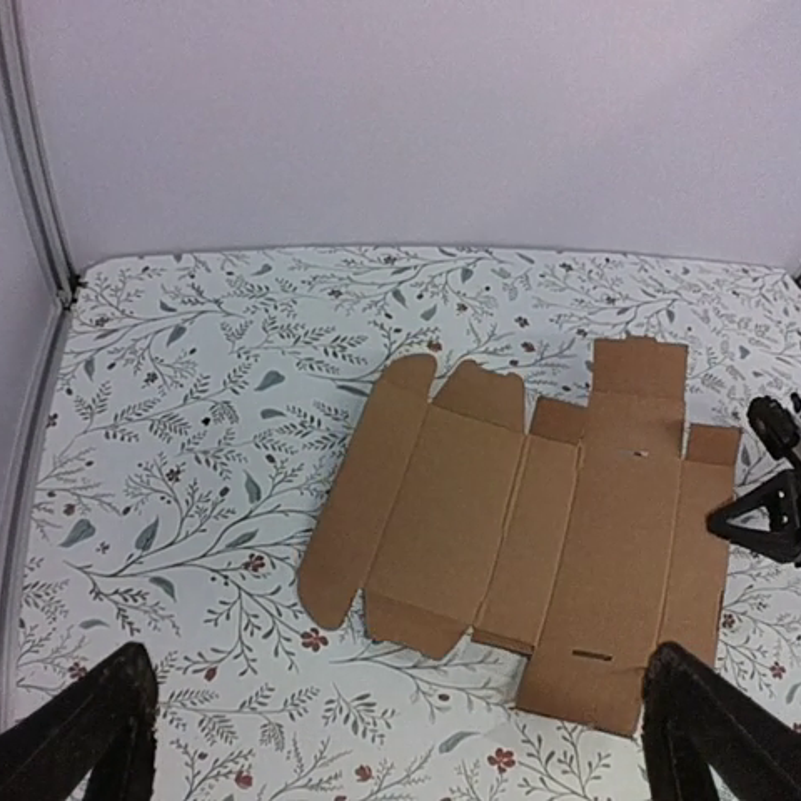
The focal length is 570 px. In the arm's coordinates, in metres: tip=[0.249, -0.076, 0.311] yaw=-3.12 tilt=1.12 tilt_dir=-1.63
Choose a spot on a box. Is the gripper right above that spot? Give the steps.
Box: pixel (558, 538)
Going straight down, the gripper lands at: (331, 755)
Gap right in the picture: about 0.165 m
Gap up in the picture: about 0.159 m
Picture right, in the arm's axes = (cos(yaw), sin(yaw)) = (cos(-3.12), sin(-3.12)) = (-1.000, -0.022)
Picture up, in the arm's axes = (-sin(yaw), cos(yaw)) = (0.022, -1.000)
Move = gap right * picture right + gap up * picture up = 0.165 * (-1.000, -0.022) + 0.159 * (0.022, -1.000) = (-0.162, -0.163) m
Goal = tip + move = (0.249, -0.076) + (-0.162, -0.163) = (0.087, -0.239) m
Distance to move = sqrt((-0.162)^2 + (-0.163)^2) = 0.230 m
Lined up (within 0.02 m)? 0.230 >= 0.02, so no
